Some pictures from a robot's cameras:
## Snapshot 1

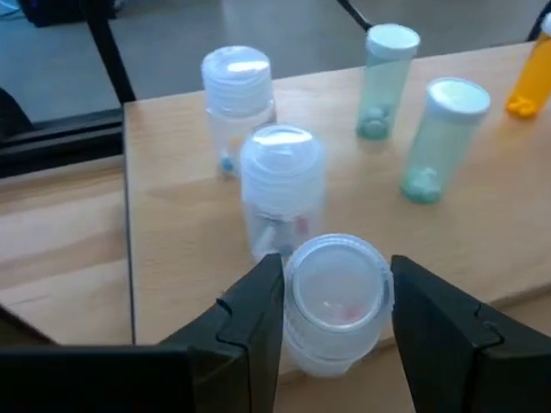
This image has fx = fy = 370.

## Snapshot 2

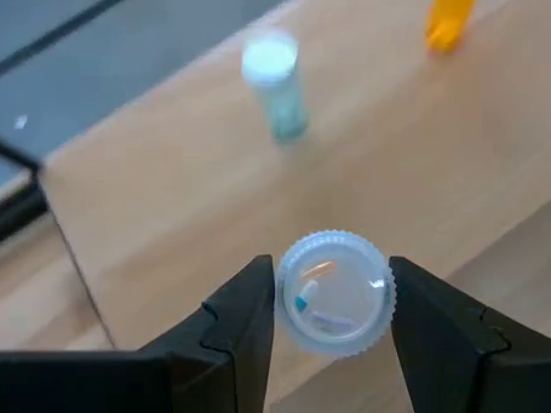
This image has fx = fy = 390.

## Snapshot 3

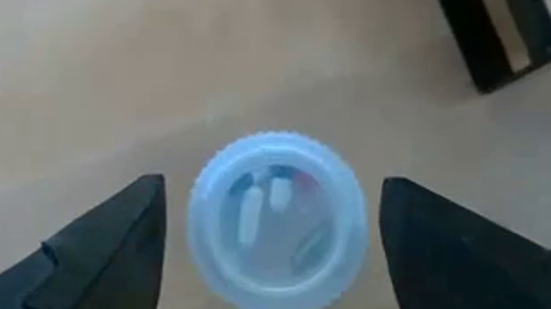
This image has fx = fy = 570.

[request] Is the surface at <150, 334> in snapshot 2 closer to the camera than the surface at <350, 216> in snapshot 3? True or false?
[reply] false
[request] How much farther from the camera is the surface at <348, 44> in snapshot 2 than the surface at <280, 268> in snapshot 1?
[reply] 153 millimeters
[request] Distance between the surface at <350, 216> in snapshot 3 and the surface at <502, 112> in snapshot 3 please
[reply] approx. 61 millimeters
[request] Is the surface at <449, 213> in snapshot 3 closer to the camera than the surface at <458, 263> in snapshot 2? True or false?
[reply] true
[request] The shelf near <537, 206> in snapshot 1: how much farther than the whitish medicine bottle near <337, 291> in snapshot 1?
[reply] approx. 75 millimeters
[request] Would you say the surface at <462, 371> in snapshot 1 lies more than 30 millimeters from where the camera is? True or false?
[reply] true
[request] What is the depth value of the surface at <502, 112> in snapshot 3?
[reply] approx. 152 millimeters
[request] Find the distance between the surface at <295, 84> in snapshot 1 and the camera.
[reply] approx. 265 millimeters
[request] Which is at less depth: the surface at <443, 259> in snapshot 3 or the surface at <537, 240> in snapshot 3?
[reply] the surface at <443, 259> in snapshot 3
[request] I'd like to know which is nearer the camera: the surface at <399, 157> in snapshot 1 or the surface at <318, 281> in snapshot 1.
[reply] the surface at <318, 281> in snapshot 1
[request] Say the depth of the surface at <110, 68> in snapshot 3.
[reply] approx. 152 millimeters
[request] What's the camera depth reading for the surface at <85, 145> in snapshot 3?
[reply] approx. 151 millimeters
